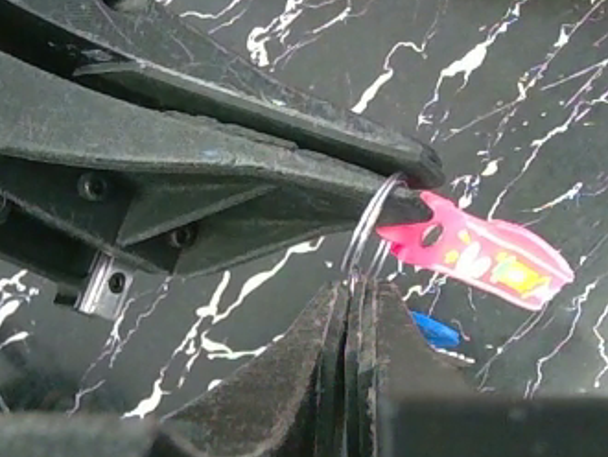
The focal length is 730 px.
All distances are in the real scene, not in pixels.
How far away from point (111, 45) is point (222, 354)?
0.920ft

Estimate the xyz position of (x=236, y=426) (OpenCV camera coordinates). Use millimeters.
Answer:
(-7, 20, 76)

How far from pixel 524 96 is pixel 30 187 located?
0.282 metres

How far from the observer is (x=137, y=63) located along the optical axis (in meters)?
0.157

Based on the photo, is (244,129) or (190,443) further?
(244,129)

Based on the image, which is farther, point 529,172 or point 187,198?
point 529,172

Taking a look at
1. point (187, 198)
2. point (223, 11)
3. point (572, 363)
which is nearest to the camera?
point (187, 198)

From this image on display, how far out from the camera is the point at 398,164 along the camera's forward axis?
0.163m

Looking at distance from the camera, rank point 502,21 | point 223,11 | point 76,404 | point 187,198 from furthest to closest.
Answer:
point 223,11 > point 76,404 > point 502,21 > point 187,198

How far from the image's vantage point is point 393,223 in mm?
167

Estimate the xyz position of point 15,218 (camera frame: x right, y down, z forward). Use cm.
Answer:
(-7.1, -0.3, 19.0)

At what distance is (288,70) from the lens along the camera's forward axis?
1.506ft

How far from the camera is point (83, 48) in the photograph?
0.158 meters

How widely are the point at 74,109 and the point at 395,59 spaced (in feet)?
0.983

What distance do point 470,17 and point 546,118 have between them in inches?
3.25

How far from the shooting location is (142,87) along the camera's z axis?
160 mm

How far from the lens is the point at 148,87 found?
0.523 ft

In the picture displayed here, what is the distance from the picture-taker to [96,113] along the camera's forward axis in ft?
0.504

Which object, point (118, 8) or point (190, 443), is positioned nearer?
point (190, 443)

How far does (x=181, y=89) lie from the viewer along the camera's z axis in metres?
0.158

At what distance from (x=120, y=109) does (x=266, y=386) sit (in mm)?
84

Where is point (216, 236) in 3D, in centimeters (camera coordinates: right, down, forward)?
(-2.3, 0.2, 20.0)
